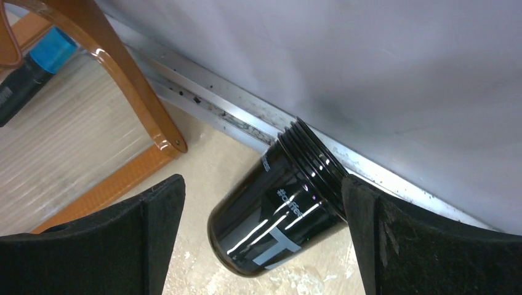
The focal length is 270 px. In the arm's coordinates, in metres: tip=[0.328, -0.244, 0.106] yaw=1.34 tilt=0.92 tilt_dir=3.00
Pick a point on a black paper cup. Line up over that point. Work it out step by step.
Black paper cup: at (279, 212)
Going straight down, the gripper lands at: (268, 175)
Error right in the picture ≈ 0.009 m
Error up in the picture ≈ -0.024 m
Picture right, in the arm's axes = (cos(yaw), sin(yaw)) = (cos(1.34), sin(1.34)) = (0.229, 0.973)
Picture up, in the arm's axes = (-sin(yaw), cos(yaw)) = (-0.973, 0.229)
Move = error right × picture right + error up × picture up = 0.009 × (0.229, 0.973) + (-0.024) × (-0.973, 0.229) = (0.025, 0.003) m
New position = tip + move = (0.328, -0.244) + (0.025, 0.003) = (0.353, -0.241) m
Distance to move = √(0.025² + 0.003²) = 0.025 m
Lined up already (within 0.02 m)? 0.025 ≥ 0.02, so no
